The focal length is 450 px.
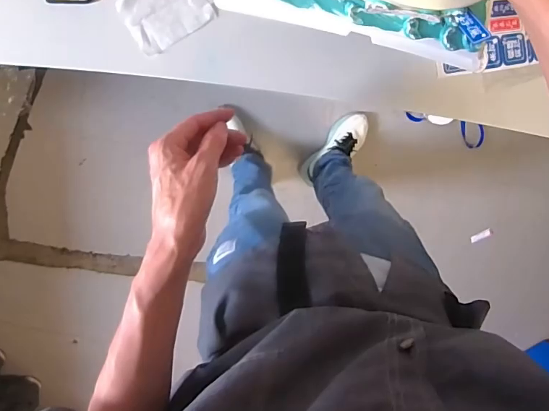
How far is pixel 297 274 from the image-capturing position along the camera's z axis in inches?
18.78

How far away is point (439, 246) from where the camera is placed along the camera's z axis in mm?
1695

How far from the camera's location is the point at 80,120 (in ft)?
4.30

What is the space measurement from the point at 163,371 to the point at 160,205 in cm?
15.9

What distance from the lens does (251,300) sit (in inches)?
18.36

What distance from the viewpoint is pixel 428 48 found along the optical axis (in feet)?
1.47

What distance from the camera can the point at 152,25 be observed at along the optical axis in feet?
1.73

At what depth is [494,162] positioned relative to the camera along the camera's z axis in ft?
5.17

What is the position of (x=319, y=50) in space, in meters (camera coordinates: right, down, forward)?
(0.062, -0.209, 0.576)

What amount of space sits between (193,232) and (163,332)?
98mm

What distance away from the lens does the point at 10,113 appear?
1229 millimetres

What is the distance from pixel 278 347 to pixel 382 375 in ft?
0.28

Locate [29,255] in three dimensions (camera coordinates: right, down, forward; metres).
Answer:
(-0.865, 0.196, 1.412)

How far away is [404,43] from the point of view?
0.44 meters

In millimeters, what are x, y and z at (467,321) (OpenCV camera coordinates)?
(242, 151, 513)
